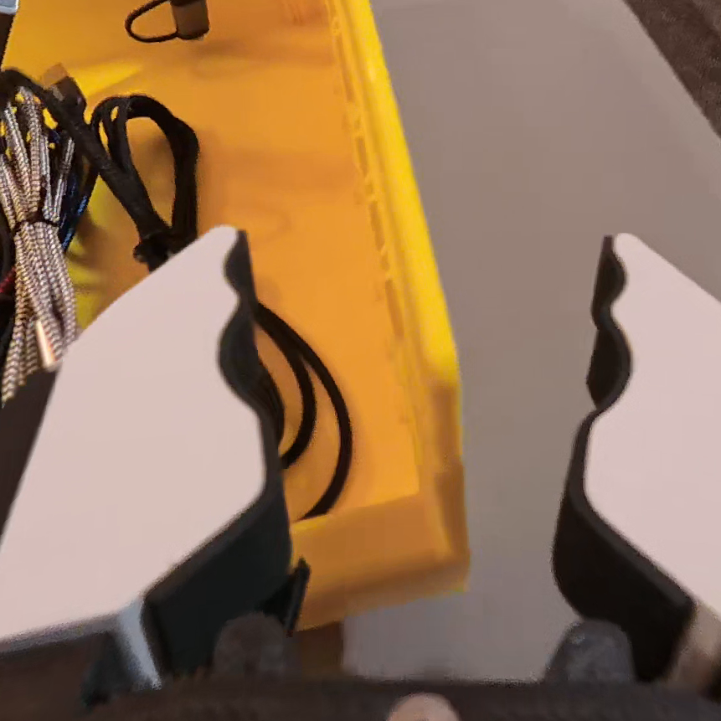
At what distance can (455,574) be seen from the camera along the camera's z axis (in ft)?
0.476

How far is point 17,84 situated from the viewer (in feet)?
0.759

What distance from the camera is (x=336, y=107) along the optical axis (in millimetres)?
286

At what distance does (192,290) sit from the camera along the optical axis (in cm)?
10.9

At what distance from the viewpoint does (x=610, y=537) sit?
0.071 meters

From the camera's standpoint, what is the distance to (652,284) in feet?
0.346

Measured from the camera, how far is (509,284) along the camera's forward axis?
0.751ft

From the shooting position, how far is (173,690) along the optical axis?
0.193ft

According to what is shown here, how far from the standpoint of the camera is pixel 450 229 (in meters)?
0.245
